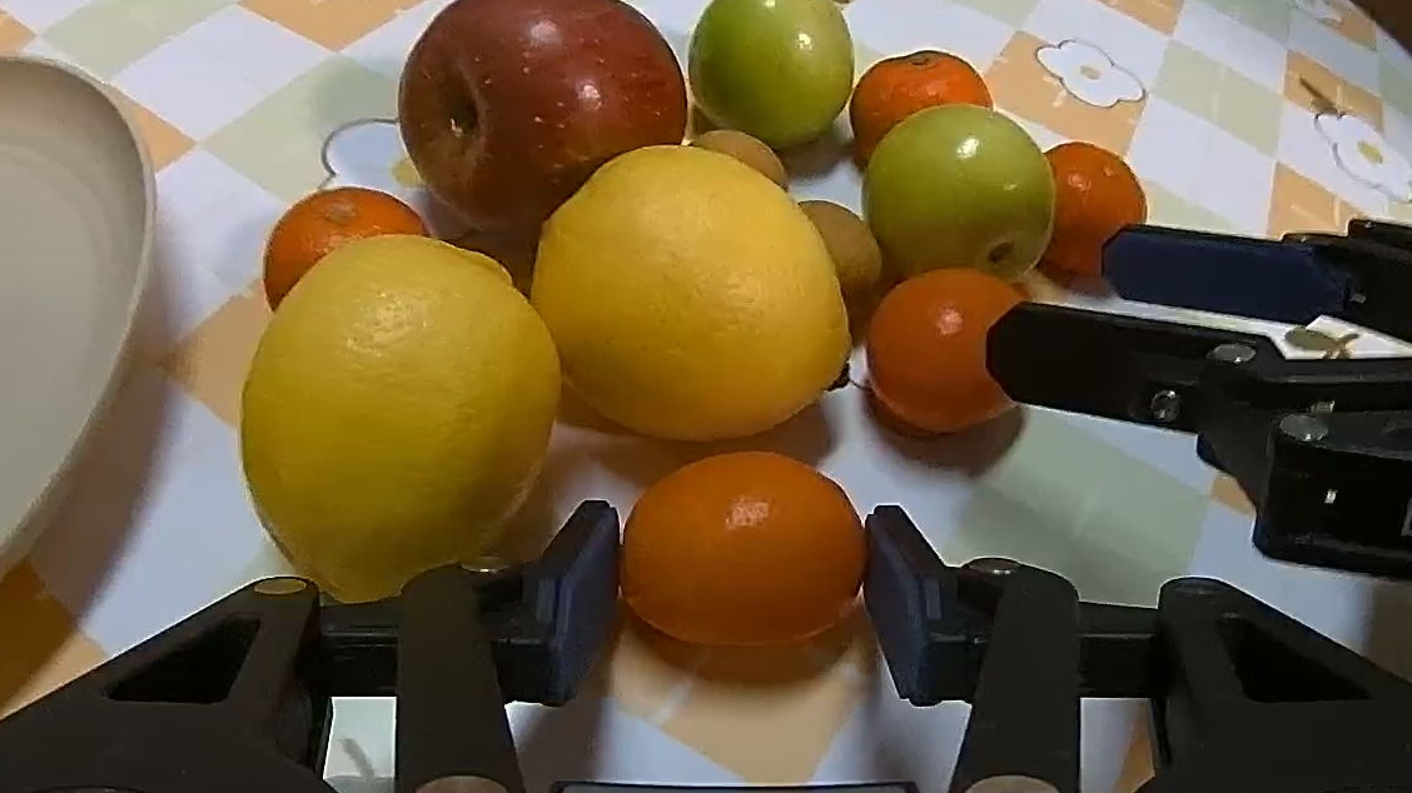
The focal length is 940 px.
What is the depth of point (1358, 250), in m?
0.18
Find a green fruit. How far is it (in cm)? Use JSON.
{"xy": [959, 189], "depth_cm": 20.8}
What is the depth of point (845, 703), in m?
0.17
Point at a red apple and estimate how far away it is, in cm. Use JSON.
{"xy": [528, 81], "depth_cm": 18.9}
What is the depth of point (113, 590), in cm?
15.1
